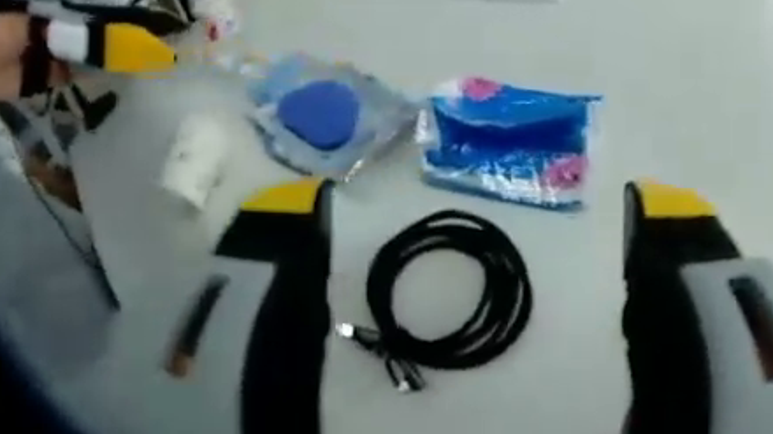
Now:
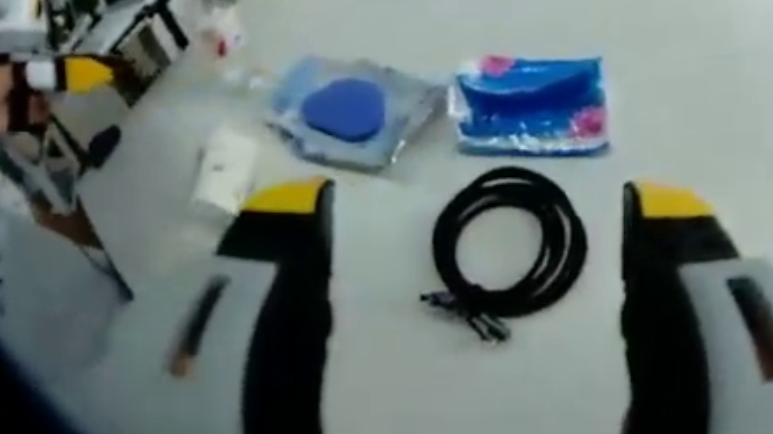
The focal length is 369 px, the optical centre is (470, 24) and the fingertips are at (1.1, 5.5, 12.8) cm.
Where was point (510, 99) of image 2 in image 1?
[483, 131]
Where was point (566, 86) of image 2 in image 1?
[547, 127]
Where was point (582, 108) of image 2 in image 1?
[561, 153]
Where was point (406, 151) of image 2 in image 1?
[367, 169]
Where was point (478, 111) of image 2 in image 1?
[448, 139]
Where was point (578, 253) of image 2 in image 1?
[522, 314]
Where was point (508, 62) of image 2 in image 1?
[494, 87]
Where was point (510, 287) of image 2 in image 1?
[440, 338]
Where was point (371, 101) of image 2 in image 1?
[345, 108]
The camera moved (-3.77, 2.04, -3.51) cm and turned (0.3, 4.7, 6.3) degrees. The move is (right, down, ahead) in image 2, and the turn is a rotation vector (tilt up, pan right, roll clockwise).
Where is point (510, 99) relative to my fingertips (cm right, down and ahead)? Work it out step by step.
Match in image 1: (483, 131)
Lens distortion: small
Corrected for the turn = (483, 131) rotated by (-0.3, -4.7, -6.3) degrees = (465, 133)
Shift in x = 465 − 510 = -45 px
Pixels from centre = 465 − 470 = -5 px
Depth = (focal length × move right − pixels from centre × move ahead) ÷ shift = (369 × (-3.77) − (-5) × (-3.51)) ÷ (-45) = (-1391.13 − 17.55) ÷ (-45) = -1408.68 ÷ (-45) = 31.3 cm
Right of the camera = (x − centre x) × depth ÷ focal length = (510 − 470) × 31.3 ÷ 369 = 3.4 cm
Down from the camera = (y − centre y) × depth ÷ focal length = (99 − 24) × 31.3 ÷ 369 = 6.4 cm
From the fingertips = (right, down, depth) − fingertips = (3.4, 6.4, 31.3) − (1.1, 5.5, 12.8) = (2.3, 0.9, 18.5) cm
Between the fingers? no
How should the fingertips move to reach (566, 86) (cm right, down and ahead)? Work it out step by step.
Match in image 1: (547, 127)
Lens distortion: small
Corrected for the turn = (547, 127) rotated by (-0.3, -4.7, -6.3) degrees = (527, 120)
Shift in x = 527 − 566 = -39 px
Pixels from centre = 527 − 470 = 57 px
Depth = (focal length × move right − pixels from centre × move ahead) ÷ shift = (369 × (-3.77) − 57 × (-3.51)) ÷ (-39) = (-1391.13 − (-200.07)) ÷ (-39) = -1191.06 ÷ (-39) = 30.5 cm
Right of the camera ≈ 8.2 cm
Down from the camera ≈ 5.3 cm
From the fingertips = (right, down, depth) − fingertips = (8.2, 5.3, 30.5) − (1.1, 5.5, 12.8) = (7.1, -0.2, 17.7) cm
Between the fingers? no
